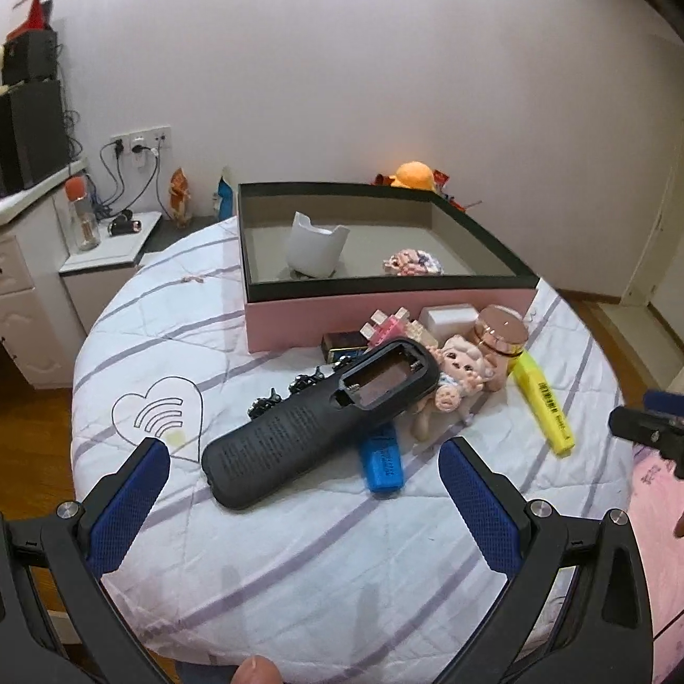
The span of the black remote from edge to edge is 4.1cm.
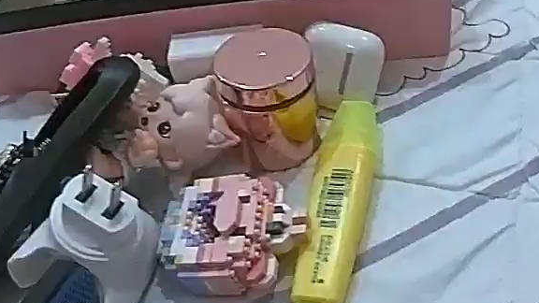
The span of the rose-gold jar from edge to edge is 4.1cm.
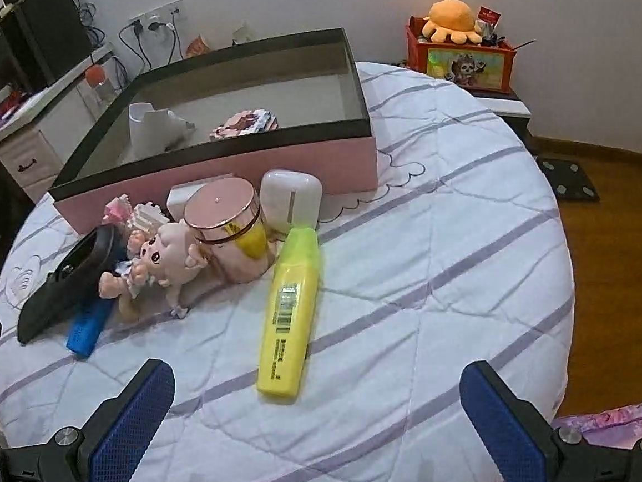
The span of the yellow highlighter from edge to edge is 2.6cm.
